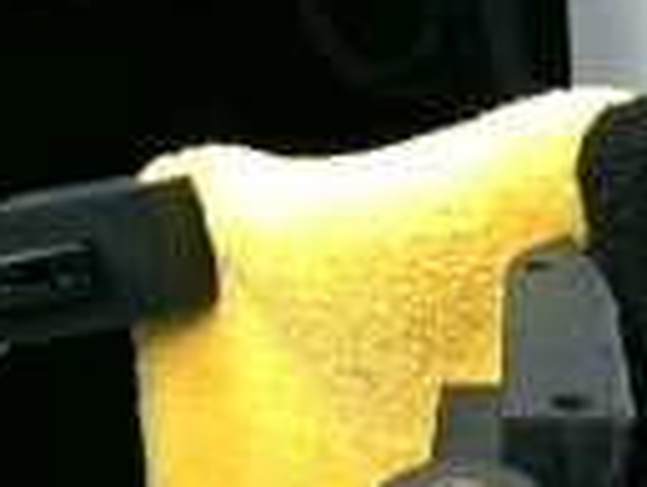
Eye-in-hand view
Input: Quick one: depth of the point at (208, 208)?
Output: Roughly 19.8 cm
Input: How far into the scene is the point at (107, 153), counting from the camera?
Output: Roughly 145.4 cm
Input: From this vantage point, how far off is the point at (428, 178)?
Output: Roughly 14.1 cm
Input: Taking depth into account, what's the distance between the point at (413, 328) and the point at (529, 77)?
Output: Roughly 150.3 cm
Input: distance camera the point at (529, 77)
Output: Roughly 159.1 cm
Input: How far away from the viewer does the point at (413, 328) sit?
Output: Roughly 13.9 cm
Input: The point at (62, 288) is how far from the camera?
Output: Roughly 19.8 cm
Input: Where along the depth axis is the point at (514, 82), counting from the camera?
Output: Roughly 158.1 cm
